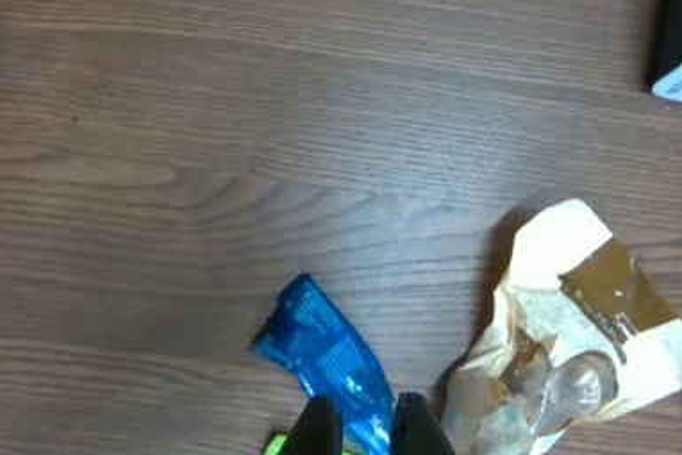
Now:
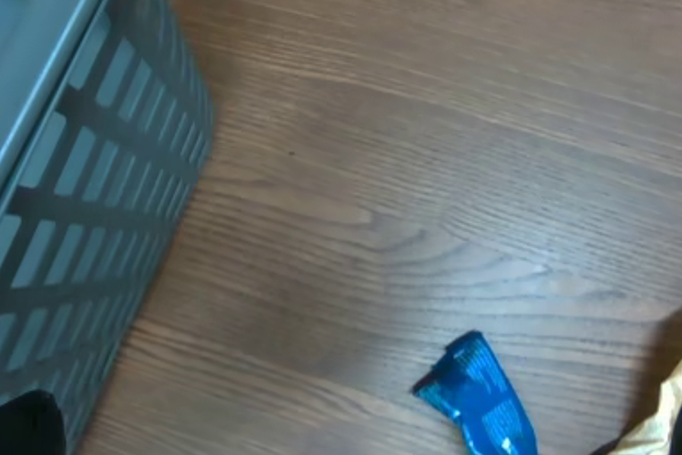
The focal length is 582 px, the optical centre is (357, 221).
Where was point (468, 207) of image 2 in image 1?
[278, 145]
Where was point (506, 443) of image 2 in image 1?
[347, 381]
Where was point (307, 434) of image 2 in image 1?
[149, 414]
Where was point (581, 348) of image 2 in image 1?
[417, 270]
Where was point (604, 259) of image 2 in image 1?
[427, 175]
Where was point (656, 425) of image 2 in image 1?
[495, 332]
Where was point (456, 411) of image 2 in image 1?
[291, 360]
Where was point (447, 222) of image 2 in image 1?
[257, 164]
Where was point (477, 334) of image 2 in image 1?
[306, 276]
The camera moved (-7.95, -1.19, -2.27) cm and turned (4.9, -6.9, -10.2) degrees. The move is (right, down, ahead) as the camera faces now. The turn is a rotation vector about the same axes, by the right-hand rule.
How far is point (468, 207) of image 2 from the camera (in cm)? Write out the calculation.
Same point in image 1: (278, 145)
Lens distortion: small
Corrected for the turn = (278, 145) rotated by (-4.9, 6.9, 10.2) degrees = (359, 189)
Shift in x = 359 − 468 = -109 px
Pixels from centre = 359 − 357 = 2 px
Depth = (focal length × move right − pixels from centre × move ahead) ÷ shift = (582 × (-7.95) − 2 × (-2.27)) ÷ (-109) = (-4626.9 − (-4.54)) ÷ (-109) = -4622.36 ÷ (-109) = 42.4 cm
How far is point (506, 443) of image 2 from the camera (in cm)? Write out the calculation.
Same point in image 1: (347, 381)
Lens distortion: small
Corrected for the turn = (347, 381) rotated by (-4.9, 6.9, 10.2) degrees = (384, 438)
Shift in x = 384 − 506 = -122 px
Pixels from centre = 384 − 357 = 27 px
Depth = (focal length × move right − pixels from centre × move ahead) ÷ shift = (582 × (-7.95) − 27 × (-2.27)) ÷ (-122) = (-4626.9 − (-61.29)) ÷ (-122) = -4565.61 ÷ (-122) = 37.4 cm
